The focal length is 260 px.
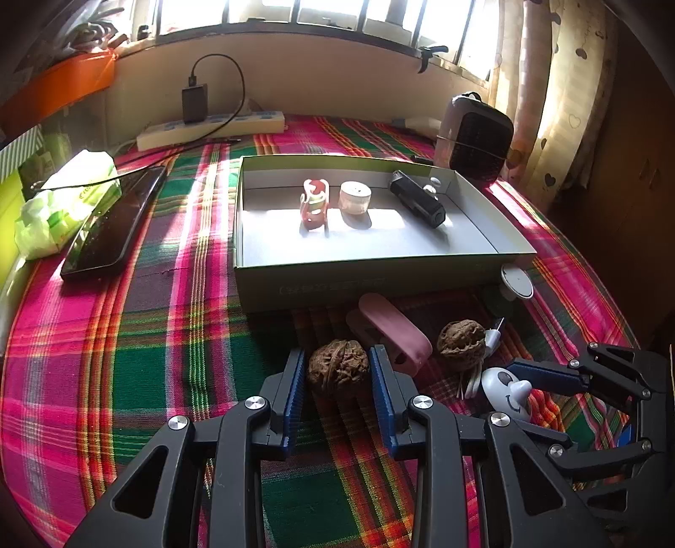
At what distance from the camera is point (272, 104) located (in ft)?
1.413

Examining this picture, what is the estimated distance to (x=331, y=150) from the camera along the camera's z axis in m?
0.330

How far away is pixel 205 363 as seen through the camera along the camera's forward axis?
0.392ft

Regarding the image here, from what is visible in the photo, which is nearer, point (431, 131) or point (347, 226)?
point (347, 226)

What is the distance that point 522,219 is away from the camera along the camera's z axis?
0.318 metres

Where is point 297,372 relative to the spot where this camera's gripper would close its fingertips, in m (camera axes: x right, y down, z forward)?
(-0.016, 0.000, -0.031)

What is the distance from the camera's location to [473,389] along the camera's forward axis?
0.121 metres

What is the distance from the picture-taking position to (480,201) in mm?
241

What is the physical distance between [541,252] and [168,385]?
0.400 meters

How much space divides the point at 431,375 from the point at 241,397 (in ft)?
0.339

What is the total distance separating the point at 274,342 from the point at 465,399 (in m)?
0.114

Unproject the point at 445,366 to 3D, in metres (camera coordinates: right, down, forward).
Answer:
(0.064, 0.047, 0.140)

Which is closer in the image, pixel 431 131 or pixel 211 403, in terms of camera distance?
pixel 211 403

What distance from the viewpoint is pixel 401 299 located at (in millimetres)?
169

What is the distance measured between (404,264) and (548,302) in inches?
7.38

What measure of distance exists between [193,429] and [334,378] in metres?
0.062

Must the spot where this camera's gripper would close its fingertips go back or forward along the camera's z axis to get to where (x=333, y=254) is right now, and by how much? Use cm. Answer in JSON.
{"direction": "forward", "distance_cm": 5.4}

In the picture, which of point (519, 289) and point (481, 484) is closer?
point (481, 484)

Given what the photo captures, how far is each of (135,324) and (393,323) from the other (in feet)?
0.497

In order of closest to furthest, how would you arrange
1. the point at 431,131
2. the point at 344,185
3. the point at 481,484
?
the point at 481,484 < the point at 344,185 < the point at 431,131

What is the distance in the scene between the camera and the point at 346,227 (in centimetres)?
20.8

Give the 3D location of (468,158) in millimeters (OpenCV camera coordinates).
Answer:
(186, -182, 304)

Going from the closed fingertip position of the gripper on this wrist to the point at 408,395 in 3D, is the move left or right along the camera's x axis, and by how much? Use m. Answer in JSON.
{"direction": "right", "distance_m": 0.025}

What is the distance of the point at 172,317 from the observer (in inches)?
5.19

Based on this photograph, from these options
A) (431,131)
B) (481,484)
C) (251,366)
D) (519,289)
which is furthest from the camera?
(431,131)

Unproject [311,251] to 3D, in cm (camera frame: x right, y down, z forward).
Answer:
(-1.8, -2.5, 18.2)

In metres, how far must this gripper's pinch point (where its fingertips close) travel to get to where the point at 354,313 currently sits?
0.028
